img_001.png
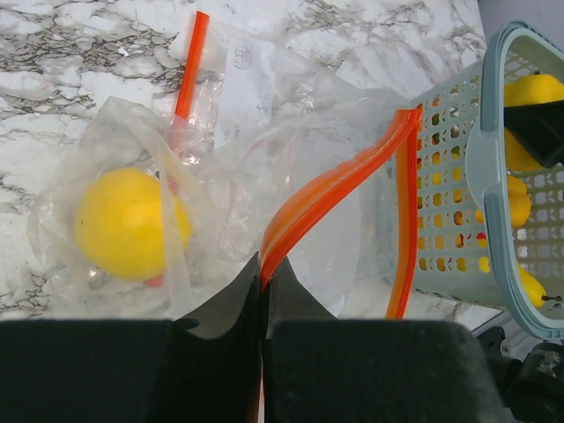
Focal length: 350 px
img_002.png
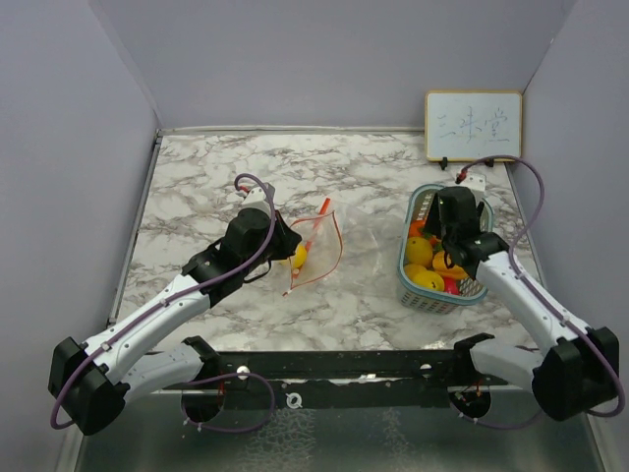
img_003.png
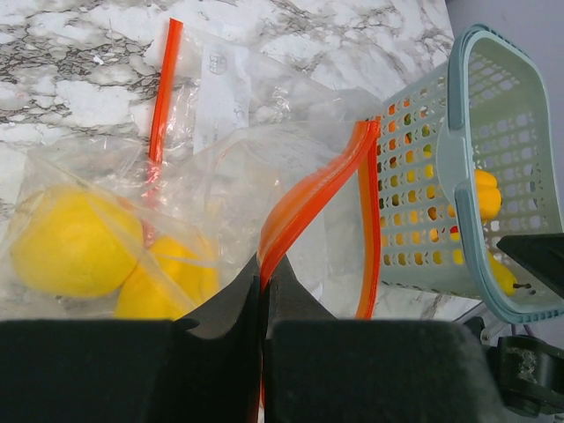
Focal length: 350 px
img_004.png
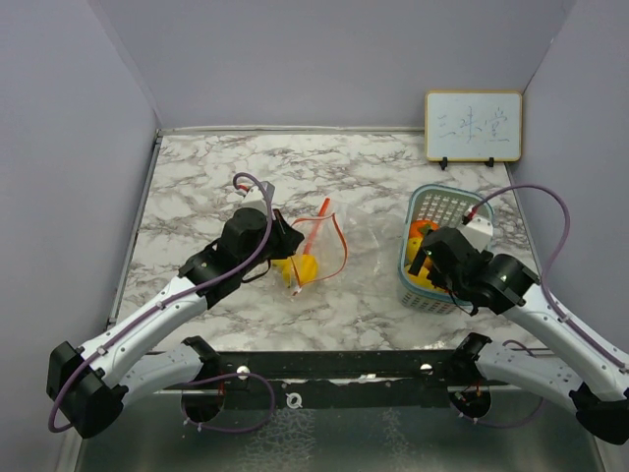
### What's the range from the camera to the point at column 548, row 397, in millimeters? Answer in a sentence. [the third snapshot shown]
Measured from the camera, the point at column 548, row 397 is 381 mm away.

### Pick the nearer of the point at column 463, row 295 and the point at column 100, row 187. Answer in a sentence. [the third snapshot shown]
Of the point at column 100, row 187 and the point at column 463, row 295, the one nearer the lens is the point at column 100, row 187.

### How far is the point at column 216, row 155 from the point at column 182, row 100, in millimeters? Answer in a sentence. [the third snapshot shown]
A string stretched from the point at column 216, row 155 to the point at column 182, row 100 would measure 62 mm.

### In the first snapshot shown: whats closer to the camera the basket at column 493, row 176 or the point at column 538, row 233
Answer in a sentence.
Of the basket at column 493, row 176 and the point at column 538, row 233, nearest the camera position is the basket at column 493, row 176.

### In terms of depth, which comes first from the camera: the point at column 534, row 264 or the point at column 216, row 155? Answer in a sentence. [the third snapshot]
When the point at column 534, row 264 and the point at column 216, row 155 are compared by distance to the camera, the closer is the point at column 534, row 264.

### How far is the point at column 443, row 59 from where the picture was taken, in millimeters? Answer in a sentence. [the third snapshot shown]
The point at column 443, row 59 lies at roughly 630 mm from the camera.

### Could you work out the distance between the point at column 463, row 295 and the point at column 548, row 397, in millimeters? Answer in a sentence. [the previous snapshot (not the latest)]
The 3D distance between the point at column 463, row 295 and the point at column 548, row 397 comes to 174 mm.

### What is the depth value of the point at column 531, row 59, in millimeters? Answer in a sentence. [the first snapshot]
The point at column 531, row 59 has a depth from the camera of 365 mm.

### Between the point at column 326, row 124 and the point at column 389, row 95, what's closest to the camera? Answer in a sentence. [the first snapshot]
The point at column 326, row 124 and the point at column 389, row 95 differ in depth, and the closer of them is the point at column 326, row 124.

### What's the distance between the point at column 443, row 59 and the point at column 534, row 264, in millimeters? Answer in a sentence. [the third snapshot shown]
The point at column 443, row 59 and the point at column 534, row 264 are 492 mm apart.

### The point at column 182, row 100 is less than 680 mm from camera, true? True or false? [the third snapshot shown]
true

